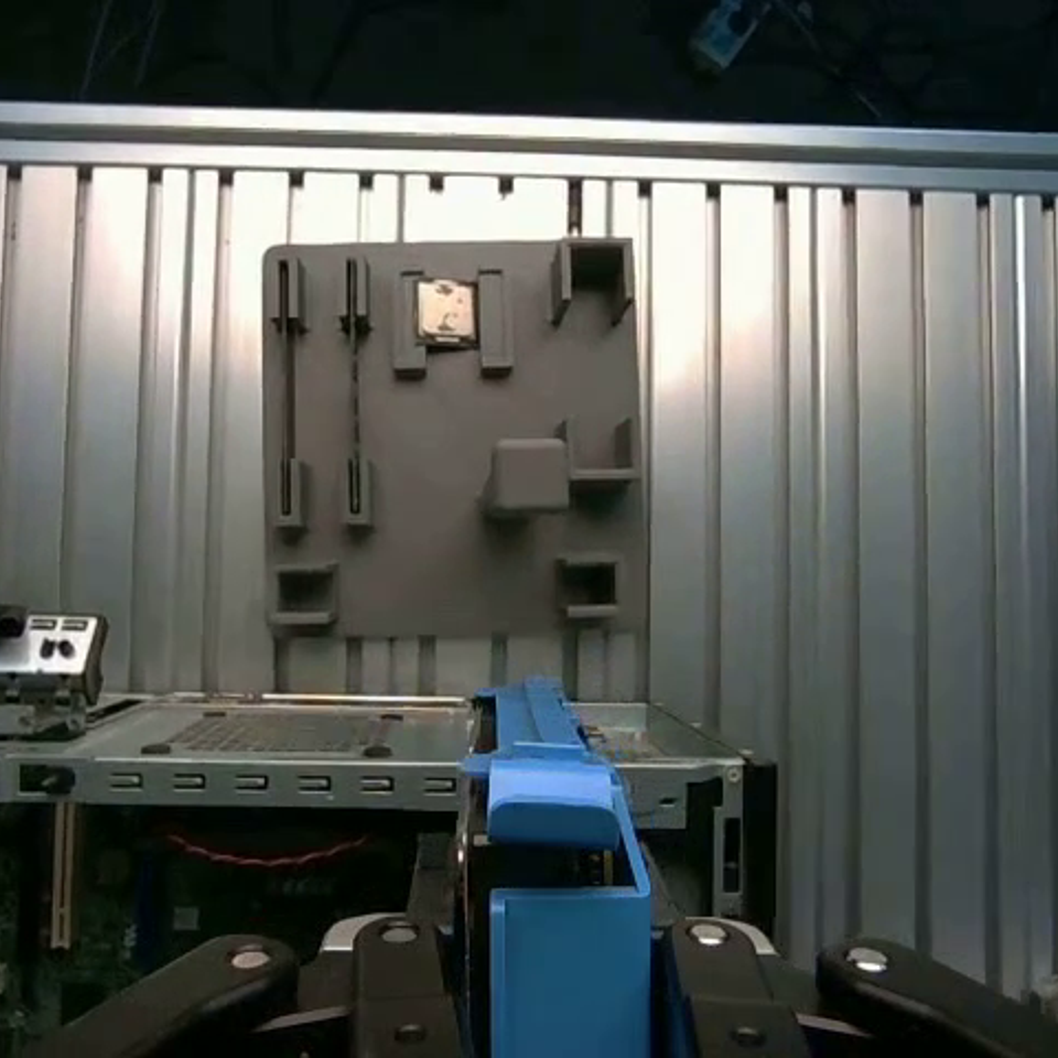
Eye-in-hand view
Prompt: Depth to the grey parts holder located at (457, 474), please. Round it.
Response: 48 cm

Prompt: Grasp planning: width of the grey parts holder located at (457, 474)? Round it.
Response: 20 cm

